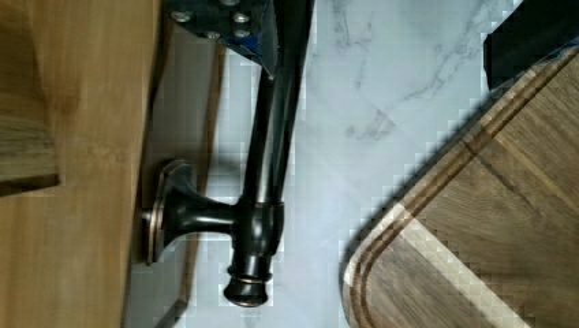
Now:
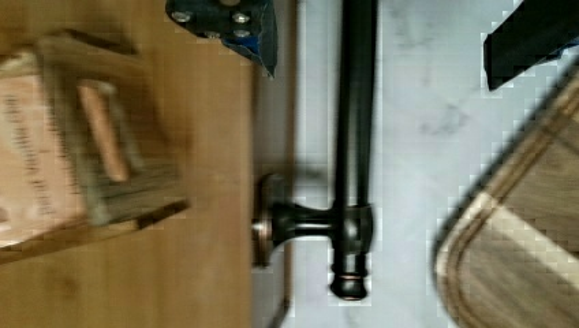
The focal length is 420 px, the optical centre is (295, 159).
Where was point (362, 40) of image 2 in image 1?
[293, 23]
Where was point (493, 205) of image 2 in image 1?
[406, 216]
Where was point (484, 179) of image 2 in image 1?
[399, 191]
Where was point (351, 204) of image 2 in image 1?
[261, 201]
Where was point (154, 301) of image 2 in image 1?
[8, 291]
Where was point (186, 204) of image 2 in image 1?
[57, 179]
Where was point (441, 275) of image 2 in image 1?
[348, 285]
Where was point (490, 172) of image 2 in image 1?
[406, 185]
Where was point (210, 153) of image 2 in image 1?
[95, 122]
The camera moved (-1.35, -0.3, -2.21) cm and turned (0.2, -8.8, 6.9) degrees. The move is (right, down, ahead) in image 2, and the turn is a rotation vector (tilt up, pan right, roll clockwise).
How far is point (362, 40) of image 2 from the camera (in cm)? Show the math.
Match in image 1: (293, 23)
Lens distortion: small
Corrected for the turn = (293, 23) rotated by (-0.2, 8.8, -6.9) degrees = (341, 21)
Parallax in x = 341 - 362 = -21 px
Pixels from centre = 341 - 295 = 46 px
Depth = (focal length × move right - pixels from centre × move ahead) / parallax = (420 × (-1.35) - 46 × (-2.21)) / (-21) = (-567 - (-101.66)) / (-21) = -465.34 / (-21) = 22.2 cm
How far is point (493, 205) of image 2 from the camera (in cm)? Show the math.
Match in image 1: (406, 216)
Lens distortion: small
Corrected for the turn = (406, 216) rotated by (-0.2, 8.8, -6.9) degrees = (485, 202)
Parallax in x = 485 - 493 = -8 px, too small to triangulate
Depth ≈ 28.6 cm
